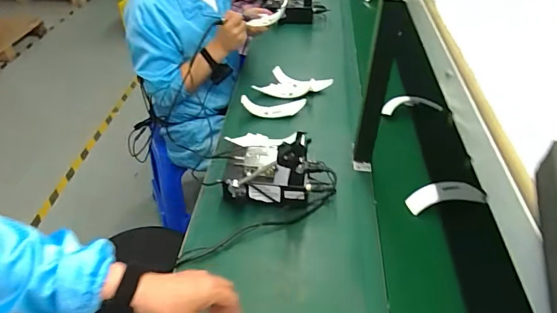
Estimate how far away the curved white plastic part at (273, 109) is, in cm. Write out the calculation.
Opposite edges: (240, 101), (305, 105)
Real size ≈ 18.2 cm
Size in the image = sqrt((305 - 240)^2 + (105 - 101)^2) = 65 px
Focal length ≈ 400 px
Distance from the camera = focal length * real size / size in the image = 400 * 18.2 / 65 = 112.0 cm
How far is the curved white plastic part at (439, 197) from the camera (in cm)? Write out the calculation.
Opposite edges: (405, 206), (482, 192)
Real size ≈ 16.8 cm
Size in the image = sqrt((482 - 405)^2 + (206 - 192)^2) = 78 px
Distance from the camera = focal length * real size / size in the image = 400 * 16.8 / 78 = 86.2 cm
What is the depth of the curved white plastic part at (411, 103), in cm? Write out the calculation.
Opposite edges: (380, 112), (442, 106)
Real size ≈ 17.7 cm
Size in the image = sqrt((442 - 380)^2 + (112 - 106)^2) = 62 px
Distance from the camera = focal length * real size / size in the image = 400 * 17.7 / 62 = 114.2 cm
